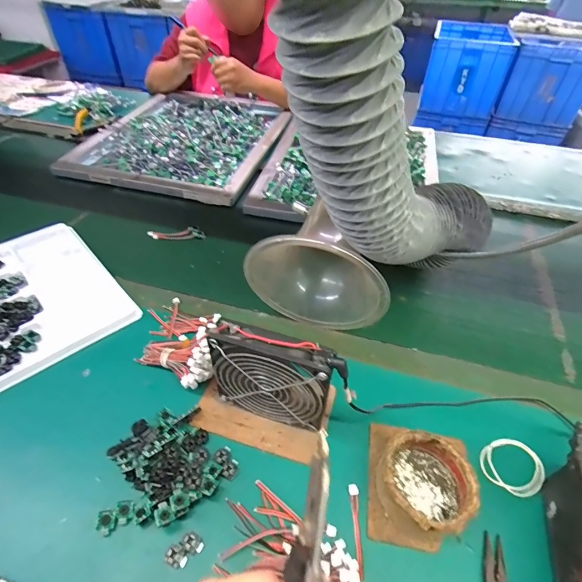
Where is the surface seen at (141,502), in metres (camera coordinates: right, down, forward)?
(-0.140, 0.198, 0.337)

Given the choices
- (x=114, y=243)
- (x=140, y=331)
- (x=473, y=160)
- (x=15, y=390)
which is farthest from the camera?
(x=473, y=160)

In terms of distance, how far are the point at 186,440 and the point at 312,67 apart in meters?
0.346

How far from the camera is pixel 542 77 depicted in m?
1.990

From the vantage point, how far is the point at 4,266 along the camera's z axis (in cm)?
55.4

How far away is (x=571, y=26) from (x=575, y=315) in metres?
2.401

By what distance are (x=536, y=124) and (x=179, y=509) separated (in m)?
2.641

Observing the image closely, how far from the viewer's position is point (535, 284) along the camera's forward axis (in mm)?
577

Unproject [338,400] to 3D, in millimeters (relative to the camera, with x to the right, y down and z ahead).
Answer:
(55, 127, 420)

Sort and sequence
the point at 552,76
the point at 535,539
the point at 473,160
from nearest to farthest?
the point at 535,539
the point at 473,160
the point at 552,76

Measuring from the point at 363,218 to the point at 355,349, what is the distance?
210 mm

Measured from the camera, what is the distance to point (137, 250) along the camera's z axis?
33.15 inches

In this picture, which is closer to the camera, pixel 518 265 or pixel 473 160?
pixel 518 265

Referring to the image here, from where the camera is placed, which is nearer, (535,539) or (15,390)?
(535,539)

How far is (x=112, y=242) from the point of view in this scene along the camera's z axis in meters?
0.776

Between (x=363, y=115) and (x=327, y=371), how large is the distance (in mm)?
202

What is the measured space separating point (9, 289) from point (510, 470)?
0.674m

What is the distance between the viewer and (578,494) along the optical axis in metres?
0.304

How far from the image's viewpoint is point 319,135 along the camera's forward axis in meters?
0.268

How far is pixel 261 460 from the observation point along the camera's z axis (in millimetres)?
372

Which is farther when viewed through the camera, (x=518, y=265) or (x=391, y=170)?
(x=518, y=265)

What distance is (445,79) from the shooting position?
6.760 feet

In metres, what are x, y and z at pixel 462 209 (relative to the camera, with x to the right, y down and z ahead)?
(0.207, -0.099, 0.437)
